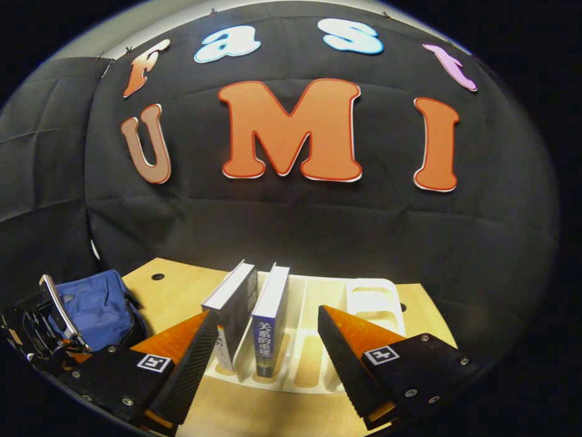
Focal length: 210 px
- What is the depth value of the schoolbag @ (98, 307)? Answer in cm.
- Its depth is about 26 cm.
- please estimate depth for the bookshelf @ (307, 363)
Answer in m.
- 0.32 m or so.
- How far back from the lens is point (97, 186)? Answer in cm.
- The camera is 57 cm from point (97, 186).
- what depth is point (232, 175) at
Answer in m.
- It's about 0.53 m away.
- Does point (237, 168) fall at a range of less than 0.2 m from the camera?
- nope
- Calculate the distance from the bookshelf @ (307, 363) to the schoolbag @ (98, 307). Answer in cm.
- About 51 cm, straight-line.
